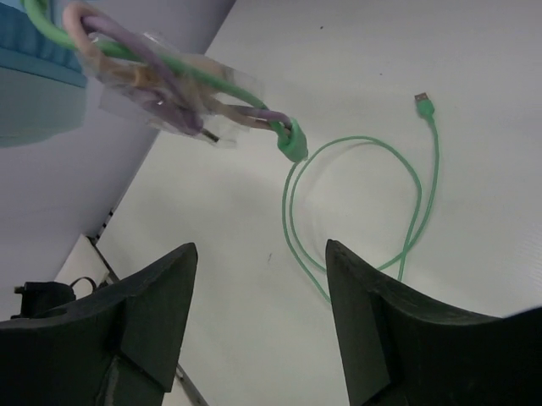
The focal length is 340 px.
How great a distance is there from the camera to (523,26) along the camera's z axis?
0.325 meters

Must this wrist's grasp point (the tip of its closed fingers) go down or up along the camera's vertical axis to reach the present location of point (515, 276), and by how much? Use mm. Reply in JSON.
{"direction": "down", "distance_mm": 36}

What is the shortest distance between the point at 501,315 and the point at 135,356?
0.907ft

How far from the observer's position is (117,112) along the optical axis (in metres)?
0.711

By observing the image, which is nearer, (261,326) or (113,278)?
(261,326)

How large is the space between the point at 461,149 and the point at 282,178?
0.212 metres

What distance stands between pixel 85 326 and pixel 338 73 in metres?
0.461

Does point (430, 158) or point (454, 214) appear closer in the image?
point (454, 214)

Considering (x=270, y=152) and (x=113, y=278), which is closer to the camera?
(x=270, y=152)

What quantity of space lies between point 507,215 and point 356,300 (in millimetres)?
251

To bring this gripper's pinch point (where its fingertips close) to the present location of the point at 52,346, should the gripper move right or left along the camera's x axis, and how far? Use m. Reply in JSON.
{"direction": "left", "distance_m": 0.029}

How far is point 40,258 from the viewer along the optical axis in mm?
719

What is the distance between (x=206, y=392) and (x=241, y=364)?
6.2 cm

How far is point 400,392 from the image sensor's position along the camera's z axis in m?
0.067

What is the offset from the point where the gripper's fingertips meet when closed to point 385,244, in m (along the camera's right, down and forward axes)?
(0.117, 0.019, 0.181)

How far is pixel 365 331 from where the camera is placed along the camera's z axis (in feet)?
0.281

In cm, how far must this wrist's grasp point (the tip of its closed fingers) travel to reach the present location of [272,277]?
25.8

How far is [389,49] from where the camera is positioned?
41.7 cm

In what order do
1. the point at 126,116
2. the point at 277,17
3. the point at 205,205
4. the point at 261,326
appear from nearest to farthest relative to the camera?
the point at 261,326, the point at 205,205, the point at 277,17, the point at 126,116

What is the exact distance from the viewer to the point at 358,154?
388 millimetres

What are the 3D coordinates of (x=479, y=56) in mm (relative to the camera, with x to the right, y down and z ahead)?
(214, -154, 342)

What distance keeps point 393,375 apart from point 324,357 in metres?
0.285

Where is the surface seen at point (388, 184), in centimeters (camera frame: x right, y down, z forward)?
(12.1, -2.2, 35.2)

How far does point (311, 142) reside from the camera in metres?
0.438

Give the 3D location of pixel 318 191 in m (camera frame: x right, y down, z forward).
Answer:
(0.055, -0.017, 0.403)

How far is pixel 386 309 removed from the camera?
7.5 centimetres

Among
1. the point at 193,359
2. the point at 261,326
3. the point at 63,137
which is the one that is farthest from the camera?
the point at 63,137
